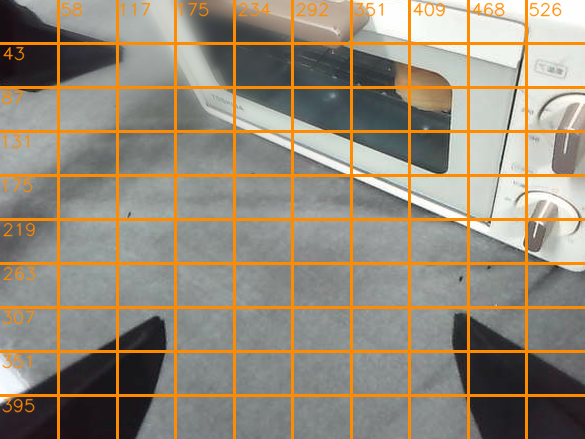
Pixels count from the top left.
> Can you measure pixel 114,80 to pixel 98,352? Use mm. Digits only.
573
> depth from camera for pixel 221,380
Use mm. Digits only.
353
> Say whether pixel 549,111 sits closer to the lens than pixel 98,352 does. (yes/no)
no
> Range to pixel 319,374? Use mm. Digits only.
338
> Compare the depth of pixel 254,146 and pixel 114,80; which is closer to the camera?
pixel 254,146
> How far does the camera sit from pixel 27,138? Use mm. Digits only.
575
